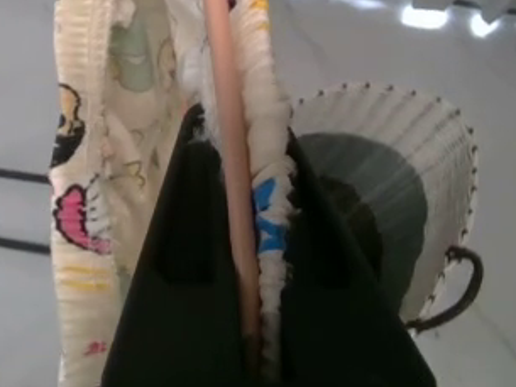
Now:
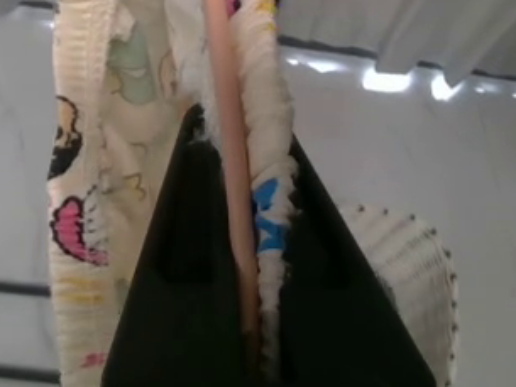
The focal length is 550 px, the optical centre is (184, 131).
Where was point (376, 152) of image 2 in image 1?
[411, 82]
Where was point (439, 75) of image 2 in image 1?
[476, 13]
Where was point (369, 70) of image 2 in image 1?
[407, 7]
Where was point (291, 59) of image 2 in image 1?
out of view
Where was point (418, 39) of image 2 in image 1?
out of view
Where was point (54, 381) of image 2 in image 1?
hidden
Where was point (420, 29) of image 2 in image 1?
out of view
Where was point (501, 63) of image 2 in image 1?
out of view
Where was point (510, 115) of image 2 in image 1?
out of view
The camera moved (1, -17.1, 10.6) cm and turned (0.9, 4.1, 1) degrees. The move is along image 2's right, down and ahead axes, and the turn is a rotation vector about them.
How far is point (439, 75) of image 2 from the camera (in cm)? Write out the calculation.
Match in image 1: (476, 13)
Lens distortion: small
With the camera's turn undone = (476, 13) rotated by (-0.9, -4.1, -1) degrees = (425, 21)
Parallax in y = 21 - 75 = -54 px
Pixels from centre = 21 - 131 = -110 px
Depth = (focal length · move down - pixels from centre · move ahead) / parallax = (550 · (-17.1) - (-110) · 10.6) / (-54) = (-9405 - (-1166)) / (-54) = -8239 / (-54) = 152.6 cm
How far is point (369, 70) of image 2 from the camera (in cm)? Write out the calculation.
Match in image 1: (407, 7)
Lens distortion: small
With the camera's turn undone = (407, 7) rotated by (-0.9, -4.1, -1) degrees = (360, 16)
Parallax in y = 16 - 70 = -54 px
Pixels from centre = 16 - 131 = -115 px
Depth = (focal length · move down - pixels from centre · move ahead) / parallax = (550 · (-17.1) - (-115) · 10.6) / (-54) = (-9405 - (-1219)) / (-54) = -8186 / (-54) = 151.6 cm
